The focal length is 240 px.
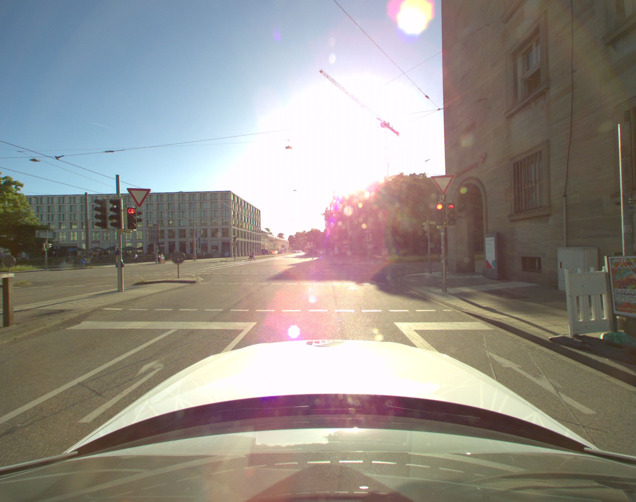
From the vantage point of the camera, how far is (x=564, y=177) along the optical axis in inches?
290

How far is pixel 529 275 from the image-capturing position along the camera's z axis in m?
8.70

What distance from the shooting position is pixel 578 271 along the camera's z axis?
368cm

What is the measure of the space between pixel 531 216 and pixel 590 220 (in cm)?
190

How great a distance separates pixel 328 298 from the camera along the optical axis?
7.74 metres

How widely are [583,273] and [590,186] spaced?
4959 mm

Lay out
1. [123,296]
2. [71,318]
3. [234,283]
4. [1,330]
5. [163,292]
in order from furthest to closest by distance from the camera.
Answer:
[234,283], [163,292], [123,296], [71,318], [1,330]

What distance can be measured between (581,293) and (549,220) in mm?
5690

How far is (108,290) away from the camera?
31.4 feet

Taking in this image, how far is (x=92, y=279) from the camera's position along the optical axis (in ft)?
50.0

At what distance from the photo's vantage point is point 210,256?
74.9m

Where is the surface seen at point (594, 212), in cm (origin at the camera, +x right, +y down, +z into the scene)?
(749, -101, 655)

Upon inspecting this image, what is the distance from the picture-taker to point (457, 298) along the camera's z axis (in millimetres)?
7249

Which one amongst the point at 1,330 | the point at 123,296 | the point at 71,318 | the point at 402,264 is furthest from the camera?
the point at 402,264

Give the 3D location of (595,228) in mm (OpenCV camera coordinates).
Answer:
(7495, -570, 6539)

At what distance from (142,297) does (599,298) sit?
11345 mm

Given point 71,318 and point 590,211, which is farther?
point 590,211

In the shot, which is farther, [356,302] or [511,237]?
[511,237]

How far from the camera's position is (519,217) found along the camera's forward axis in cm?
896

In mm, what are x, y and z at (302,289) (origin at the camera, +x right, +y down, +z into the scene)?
(-829, 1598, 9675)

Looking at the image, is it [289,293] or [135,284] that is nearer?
[289,293]

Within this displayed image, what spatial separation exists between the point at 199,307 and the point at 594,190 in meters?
11.3

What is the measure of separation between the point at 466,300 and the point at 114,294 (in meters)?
11.6
